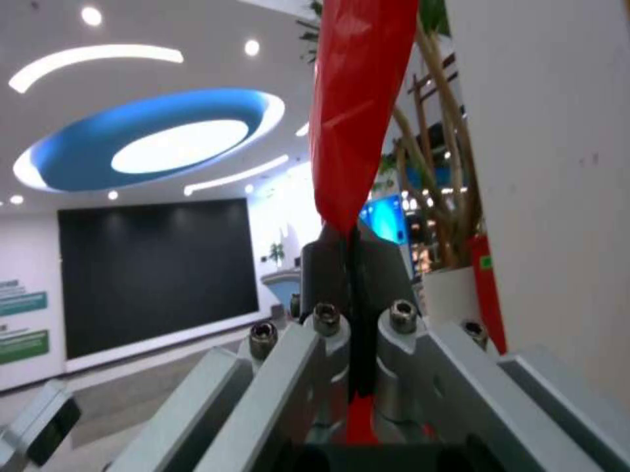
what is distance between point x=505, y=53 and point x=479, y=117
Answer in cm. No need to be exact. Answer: 16 cm.
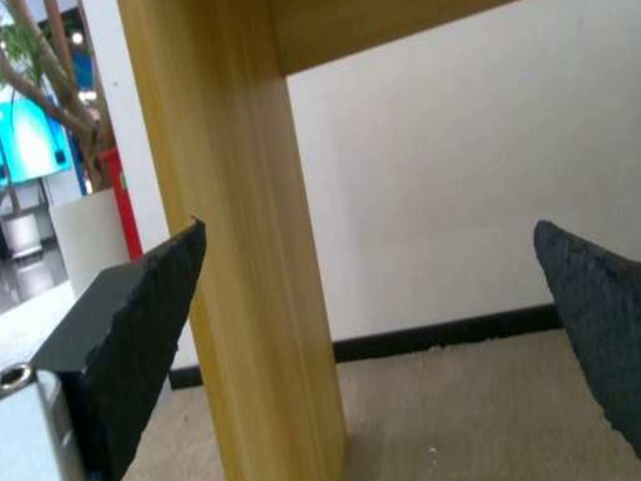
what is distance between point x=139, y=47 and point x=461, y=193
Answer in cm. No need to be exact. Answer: 79 cm.
